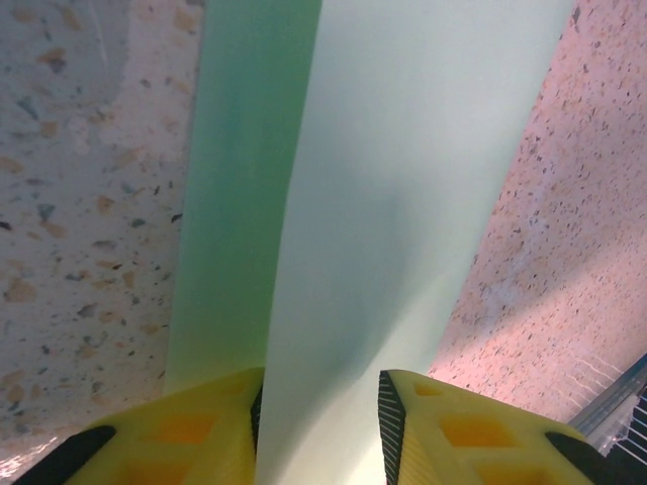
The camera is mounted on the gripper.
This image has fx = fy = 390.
Compute the depth of the spot at (200, 249) in camera coordinates.
It's about 7.4 cm away.

Compute the depth of the spot at (640, 248) in camera coordinates.
It's about 24.7 cm away.

Compute the depth of the spot at (608, 210) in camera coordinates.
It's about 18.8 cm away.

Compute the depth of the spot at (223, 227) in camera coordinates.
It's about 7.5 cm away.

Compute the depth of the spot at (570, 123) in camera coordinates.
It's about 13.4 cm away.

